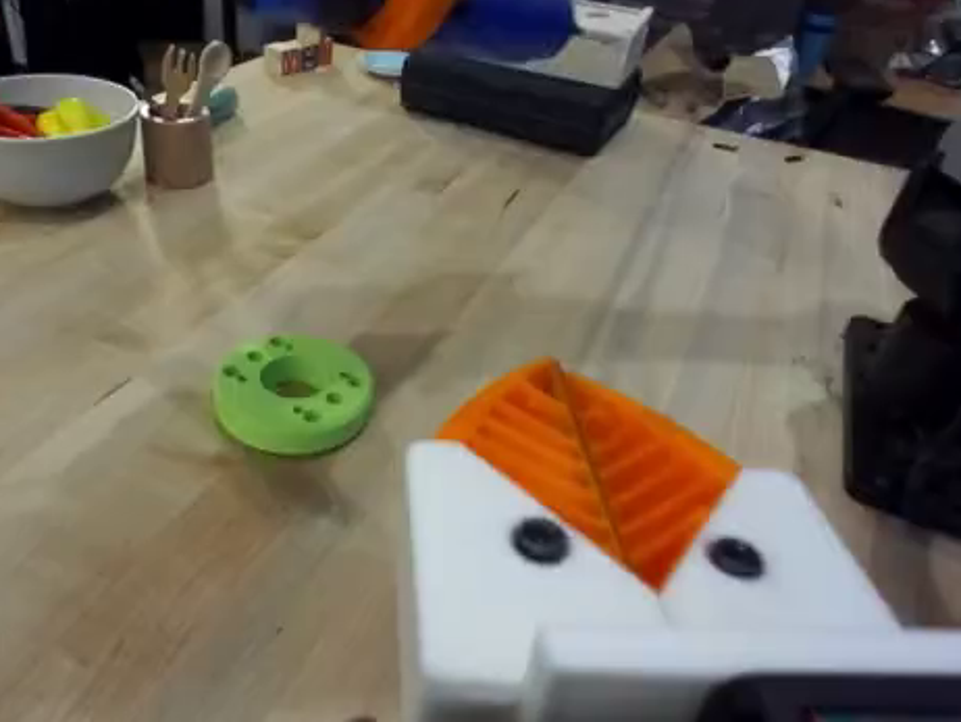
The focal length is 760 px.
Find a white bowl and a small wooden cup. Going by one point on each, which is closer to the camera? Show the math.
White bowl: at (46, 171), depth ~ 55.4 cm
Small wooden cup: at (175, 140), depth ~ 62.4 cm
Comparison: 55.4 < 62.4
Closer to the camera: white bowl
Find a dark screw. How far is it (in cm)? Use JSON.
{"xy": [539, 542], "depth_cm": 11.4}
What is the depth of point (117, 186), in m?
0.647
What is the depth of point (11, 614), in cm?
31.4
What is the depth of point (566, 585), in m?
0.107
